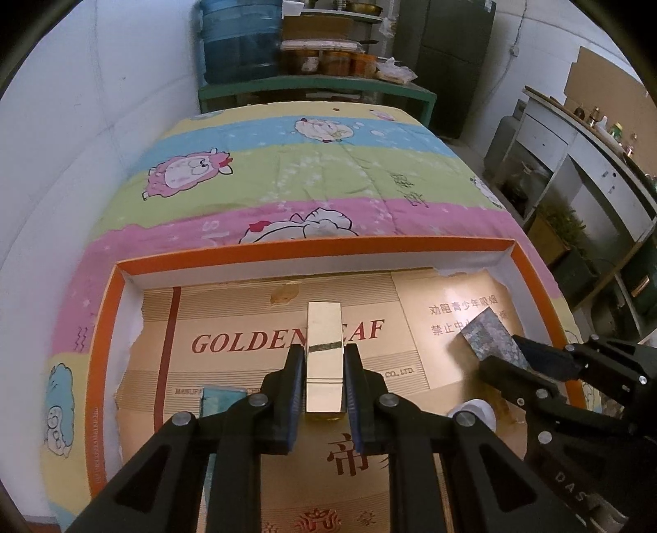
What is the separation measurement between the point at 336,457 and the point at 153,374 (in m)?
0.109

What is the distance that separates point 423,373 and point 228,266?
129 mm

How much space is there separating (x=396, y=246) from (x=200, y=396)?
14.3cm

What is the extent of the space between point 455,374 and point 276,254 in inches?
5.01

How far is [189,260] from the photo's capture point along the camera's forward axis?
13.4 cm

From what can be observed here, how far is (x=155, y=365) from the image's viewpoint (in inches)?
4.63

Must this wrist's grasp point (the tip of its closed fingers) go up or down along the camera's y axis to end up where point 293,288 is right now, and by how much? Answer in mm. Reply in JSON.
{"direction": "up", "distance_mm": 33}

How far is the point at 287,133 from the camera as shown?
30.1 centimetres

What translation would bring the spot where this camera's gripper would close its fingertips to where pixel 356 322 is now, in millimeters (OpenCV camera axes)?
(19, -14, 16)

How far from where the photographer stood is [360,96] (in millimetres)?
1235

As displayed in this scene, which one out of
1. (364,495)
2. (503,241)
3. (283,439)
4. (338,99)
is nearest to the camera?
(283,439)

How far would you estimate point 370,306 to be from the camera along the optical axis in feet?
0.501

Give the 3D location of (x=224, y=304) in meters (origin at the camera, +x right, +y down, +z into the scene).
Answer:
(-0.062, 0.011, 0.146)

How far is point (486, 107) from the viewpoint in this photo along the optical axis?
1.305 m

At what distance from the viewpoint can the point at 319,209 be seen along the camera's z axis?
20.4 cm

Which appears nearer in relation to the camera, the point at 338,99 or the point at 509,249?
the point at 509,249

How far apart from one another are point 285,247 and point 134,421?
134mm

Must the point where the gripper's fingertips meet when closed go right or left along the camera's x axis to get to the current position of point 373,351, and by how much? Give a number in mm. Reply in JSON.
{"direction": "right", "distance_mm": 27}

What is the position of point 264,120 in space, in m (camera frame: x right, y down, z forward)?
(-0.099, -0.269, 0.335)

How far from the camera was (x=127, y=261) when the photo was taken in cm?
12.2

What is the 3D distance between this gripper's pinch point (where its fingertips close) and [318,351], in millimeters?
19

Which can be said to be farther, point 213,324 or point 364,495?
point 213,324

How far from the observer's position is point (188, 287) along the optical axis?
15.0 cm

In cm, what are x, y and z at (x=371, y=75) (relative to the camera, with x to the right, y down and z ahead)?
(16.2, -73.8, 64.0)

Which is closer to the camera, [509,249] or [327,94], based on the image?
[509,249]

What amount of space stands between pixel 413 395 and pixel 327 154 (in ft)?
0.863

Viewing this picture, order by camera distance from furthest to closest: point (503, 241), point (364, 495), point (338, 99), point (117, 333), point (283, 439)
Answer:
1. point (338, 99)
2. point (503, 241)
3. point (117, 333)
4. point (364, 495)
5. point (283, 439)
